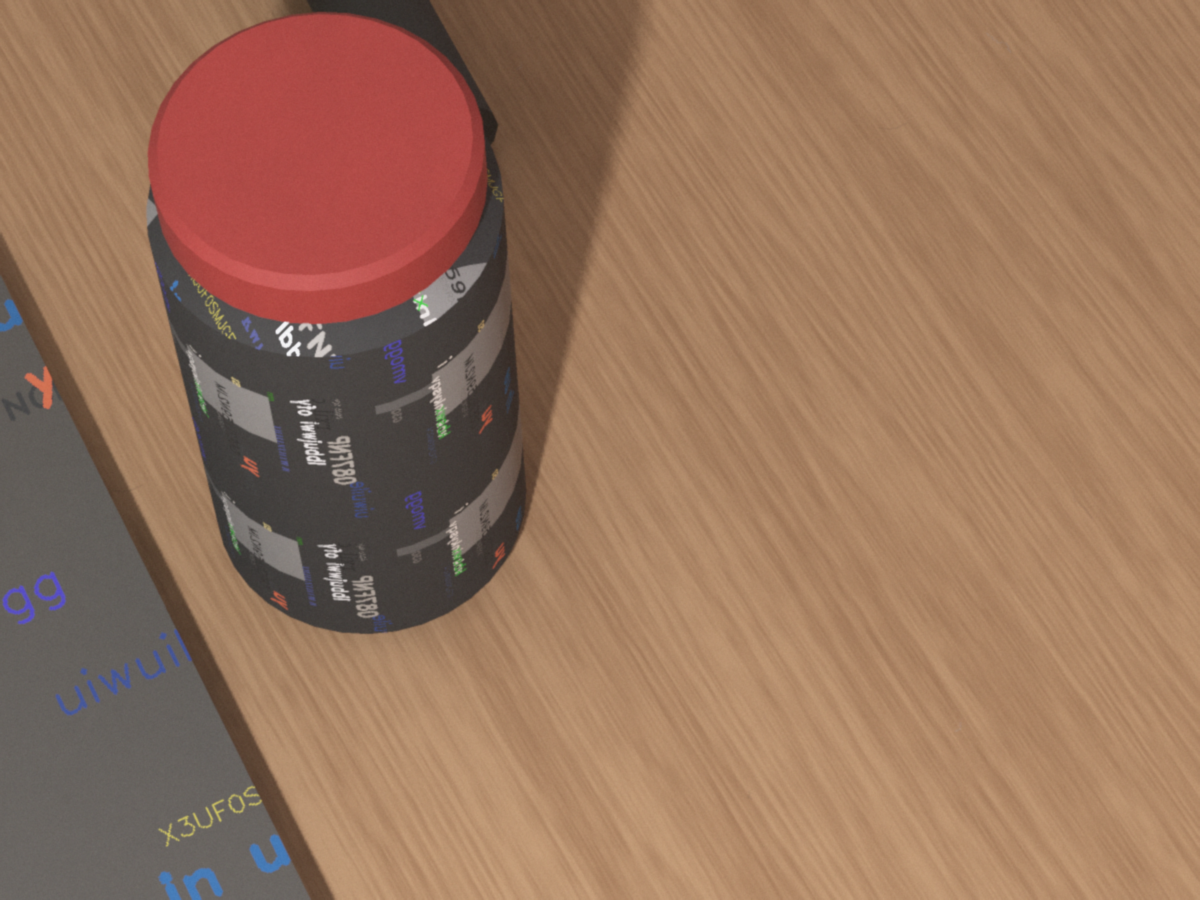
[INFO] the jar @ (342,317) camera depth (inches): 24
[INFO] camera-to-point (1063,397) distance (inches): 29
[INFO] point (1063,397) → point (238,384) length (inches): 8
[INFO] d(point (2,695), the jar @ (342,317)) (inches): 5
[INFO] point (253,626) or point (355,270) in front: point (355,270)
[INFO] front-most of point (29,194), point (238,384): point (238,384)
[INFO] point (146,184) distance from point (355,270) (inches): 7
